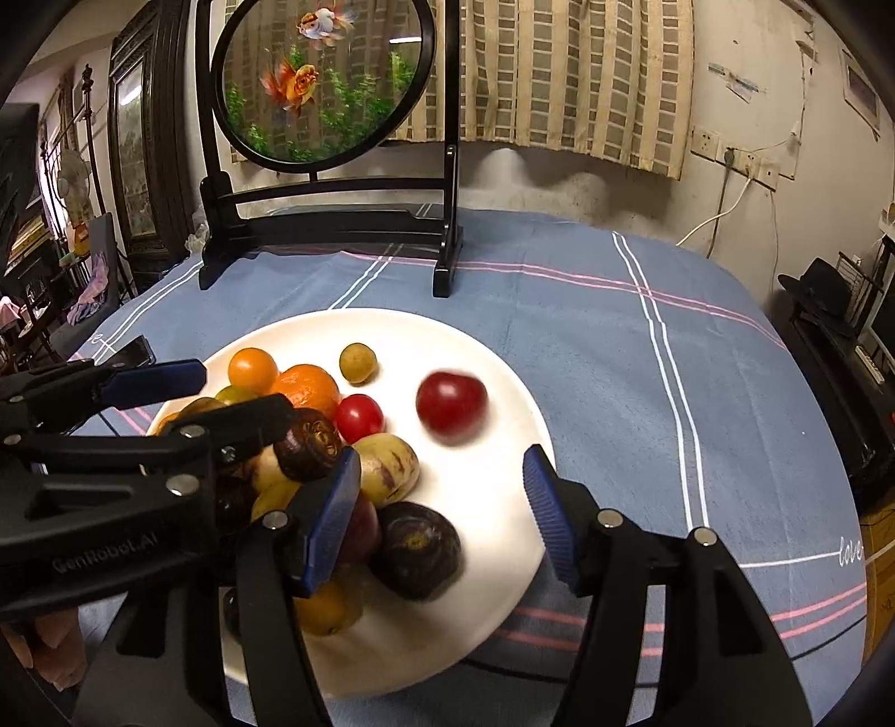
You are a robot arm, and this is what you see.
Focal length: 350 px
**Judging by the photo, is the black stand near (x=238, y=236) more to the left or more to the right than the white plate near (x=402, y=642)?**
Left.

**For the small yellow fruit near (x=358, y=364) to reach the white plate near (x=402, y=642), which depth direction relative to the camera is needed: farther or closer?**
Closer.

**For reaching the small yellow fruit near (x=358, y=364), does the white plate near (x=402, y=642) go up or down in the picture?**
Up.

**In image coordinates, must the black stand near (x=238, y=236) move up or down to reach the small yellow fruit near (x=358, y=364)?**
Down.

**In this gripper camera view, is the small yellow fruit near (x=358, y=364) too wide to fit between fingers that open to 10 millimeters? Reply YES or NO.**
YES.

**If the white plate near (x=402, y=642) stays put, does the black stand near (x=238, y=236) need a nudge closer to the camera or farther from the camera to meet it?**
Closer.

